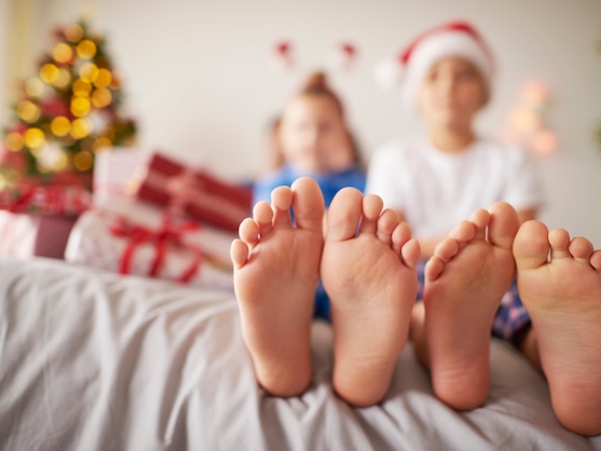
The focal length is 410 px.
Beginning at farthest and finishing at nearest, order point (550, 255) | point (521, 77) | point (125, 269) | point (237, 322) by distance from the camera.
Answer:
1. point (521, 77)
2. point (125, 269)
3. point (237, 322)
4. point (550, 255)

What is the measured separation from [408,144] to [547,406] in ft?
2.29

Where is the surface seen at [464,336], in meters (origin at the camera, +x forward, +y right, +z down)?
(0.51, 0.21, 0.14)

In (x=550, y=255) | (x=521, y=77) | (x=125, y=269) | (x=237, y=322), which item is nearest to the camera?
(x=550, y=255)

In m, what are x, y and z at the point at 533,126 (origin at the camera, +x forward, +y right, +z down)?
(1.92, 1.11, -0.47)

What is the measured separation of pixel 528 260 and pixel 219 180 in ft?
3.34

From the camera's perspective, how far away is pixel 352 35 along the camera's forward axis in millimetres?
2130

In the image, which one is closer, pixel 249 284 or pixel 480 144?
pixel 249 284

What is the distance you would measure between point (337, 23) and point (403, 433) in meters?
2.11

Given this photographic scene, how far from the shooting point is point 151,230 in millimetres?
996

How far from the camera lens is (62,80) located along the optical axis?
5.93 feet

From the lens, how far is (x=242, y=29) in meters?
2.24

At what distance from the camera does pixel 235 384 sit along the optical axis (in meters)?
0.52

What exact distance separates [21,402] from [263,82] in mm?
2002

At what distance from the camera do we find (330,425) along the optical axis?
47cm

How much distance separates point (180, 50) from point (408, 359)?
2.24 metres

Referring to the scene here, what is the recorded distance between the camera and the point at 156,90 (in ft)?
7.78

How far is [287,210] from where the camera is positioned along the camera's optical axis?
0.52 metres

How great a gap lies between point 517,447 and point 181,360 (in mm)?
415

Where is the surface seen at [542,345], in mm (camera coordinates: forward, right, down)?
(512, 306, 152)

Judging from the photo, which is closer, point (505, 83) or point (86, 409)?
point (86, 409)

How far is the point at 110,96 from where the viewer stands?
6.20ft

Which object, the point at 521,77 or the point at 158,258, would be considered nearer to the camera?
the point at 158,258
